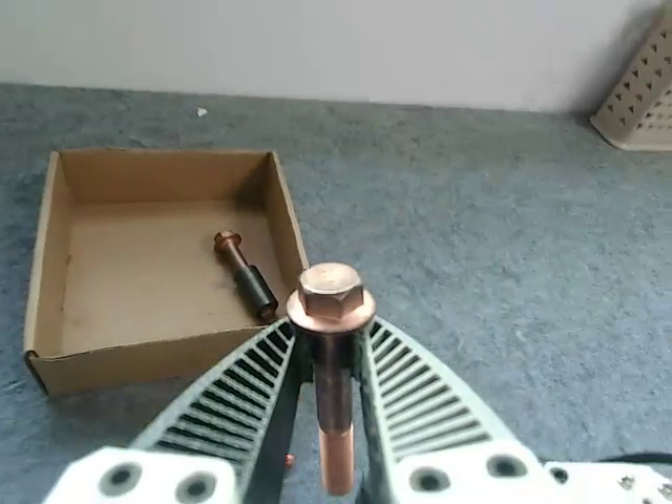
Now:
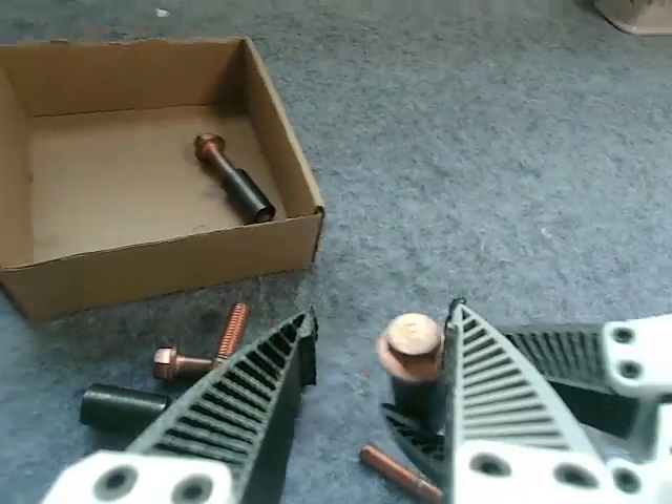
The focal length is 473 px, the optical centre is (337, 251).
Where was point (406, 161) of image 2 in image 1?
[401, 261]
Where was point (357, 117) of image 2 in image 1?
[362, 217]
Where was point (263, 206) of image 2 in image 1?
[268, 301]
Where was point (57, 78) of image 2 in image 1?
[106, 175]
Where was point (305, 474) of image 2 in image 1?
out of view
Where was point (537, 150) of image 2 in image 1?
[521, 258]
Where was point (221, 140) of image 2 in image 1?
[238, 237]
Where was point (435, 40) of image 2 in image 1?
[440, 148]
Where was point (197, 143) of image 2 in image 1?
[217, 238]
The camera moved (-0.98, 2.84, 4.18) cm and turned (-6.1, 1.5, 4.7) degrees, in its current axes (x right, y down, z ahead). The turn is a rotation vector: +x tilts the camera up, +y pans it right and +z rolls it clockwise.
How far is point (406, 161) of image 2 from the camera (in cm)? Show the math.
Match in image 1: (401, 261)
Lens distortion: small
Without the rotation = (401, 261) rotated by (6.1, -1.5, -4.7) degrees = (387, 206)
Shift in y = 206 − 161 = 45 px
Pixels from centre = 206 − 251 = -45 px
Depth = (focal length × move down − pixels from centre × move ahead) / shift = (473 × 2.84 − (-45) × 4.18) / 45 = (1343.32 − (-188.1)) / 45 = 1531.42 / 45 = 34.0 cm
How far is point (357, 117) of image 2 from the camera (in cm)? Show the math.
Match in image 1: (362, 217)
Lens distortion: small
Without the rotation = (362, 217) rotated by (6.1, -1.5, -4.7) degrees = (345, 164)
Shift in y = 164 − 117 = 47 px
Pixels from centre = 164 − 251 = -87 px
Depth = (focal length × move down − pixels from centre × move ahead) / shift = (473 × 2.84 − (-87) × 4.18) / 47 = (1343.32 − (-363.66)) / 47 = 1706.98 / 47 = 36.3 cm
